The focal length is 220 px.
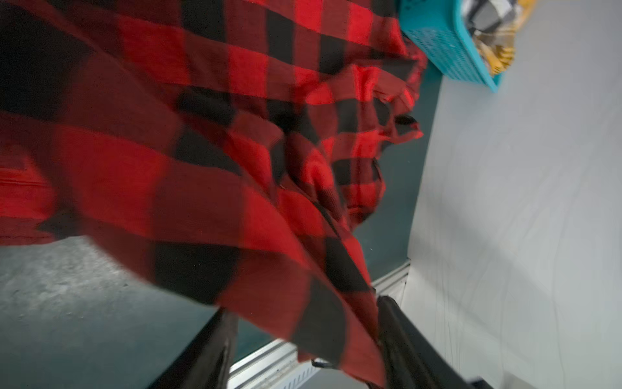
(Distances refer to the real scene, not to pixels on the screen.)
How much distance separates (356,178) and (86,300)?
324 mm

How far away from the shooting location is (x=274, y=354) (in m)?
0.338

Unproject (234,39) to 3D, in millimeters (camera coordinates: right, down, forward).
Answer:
(-66, -125, 194)

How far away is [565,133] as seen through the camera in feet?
1.340

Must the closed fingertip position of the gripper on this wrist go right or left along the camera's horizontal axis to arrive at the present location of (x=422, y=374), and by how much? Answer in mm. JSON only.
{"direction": "right", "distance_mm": 34}

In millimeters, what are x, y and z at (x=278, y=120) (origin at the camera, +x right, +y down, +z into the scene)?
(-34, -72, 244)

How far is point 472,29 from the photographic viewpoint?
373mm

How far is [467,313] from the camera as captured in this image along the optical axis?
537mm

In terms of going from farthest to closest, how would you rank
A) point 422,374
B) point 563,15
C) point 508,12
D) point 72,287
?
point 563,15 → point 508,12 → point 72,287 → point 422,374

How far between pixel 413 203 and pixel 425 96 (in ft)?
0.793

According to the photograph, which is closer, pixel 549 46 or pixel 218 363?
pixel 218 363

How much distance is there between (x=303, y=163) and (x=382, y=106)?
0.531 feet

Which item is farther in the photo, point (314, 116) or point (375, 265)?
point (375, 265)

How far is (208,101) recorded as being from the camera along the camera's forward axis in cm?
17.5

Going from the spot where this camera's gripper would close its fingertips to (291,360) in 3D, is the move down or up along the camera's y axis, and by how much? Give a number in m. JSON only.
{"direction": "down", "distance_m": 0.221}

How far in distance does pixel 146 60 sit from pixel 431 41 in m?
0.397

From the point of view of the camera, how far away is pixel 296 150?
0.732ft

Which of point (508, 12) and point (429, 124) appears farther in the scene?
point (429, 124)

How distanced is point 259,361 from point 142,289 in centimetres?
21.0

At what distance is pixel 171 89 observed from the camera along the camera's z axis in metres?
0.172

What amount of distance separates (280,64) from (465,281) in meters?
0.618

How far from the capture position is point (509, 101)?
1.523ft

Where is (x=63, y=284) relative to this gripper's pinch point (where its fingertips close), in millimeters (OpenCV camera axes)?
(-183, 16, 69)

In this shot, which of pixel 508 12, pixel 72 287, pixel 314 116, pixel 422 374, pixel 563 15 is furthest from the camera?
pixel 563 15

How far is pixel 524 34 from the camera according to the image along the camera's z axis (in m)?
0.443

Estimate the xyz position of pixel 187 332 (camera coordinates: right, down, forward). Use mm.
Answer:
(-132, 145, 236)

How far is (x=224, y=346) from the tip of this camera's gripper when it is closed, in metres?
0.034
